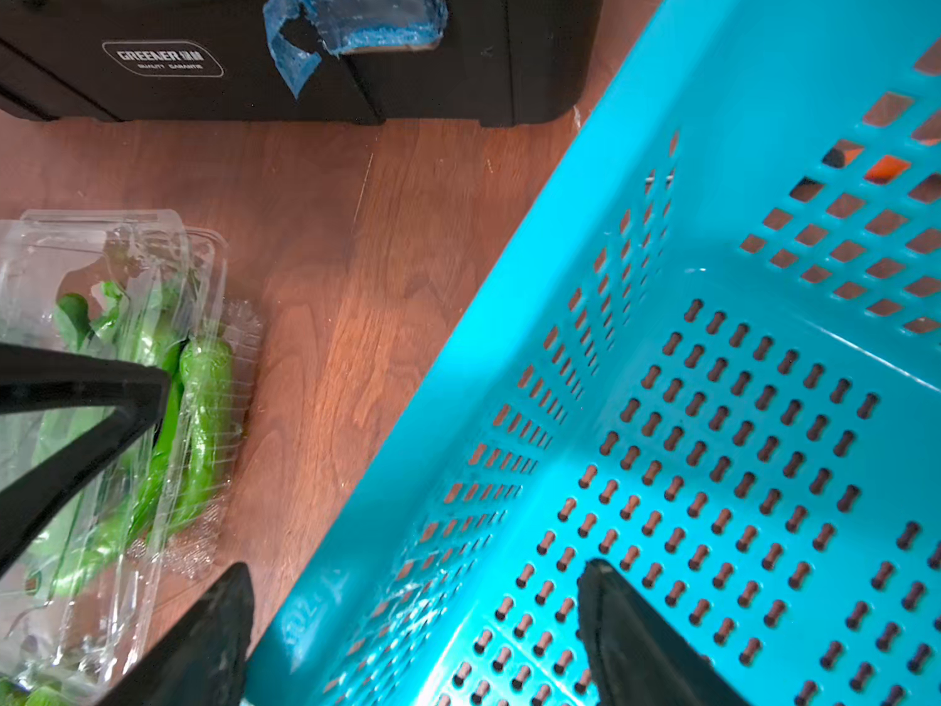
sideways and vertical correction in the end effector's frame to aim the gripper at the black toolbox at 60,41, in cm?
17.6 cm left, 12.1 cm up
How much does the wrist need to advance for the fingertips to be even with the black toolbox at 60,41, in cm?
about 17.5 cm
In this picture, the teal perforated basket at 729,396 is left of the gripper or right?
right
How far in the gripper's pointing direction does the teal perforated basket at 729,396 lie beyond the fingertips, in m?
about 0.075 m
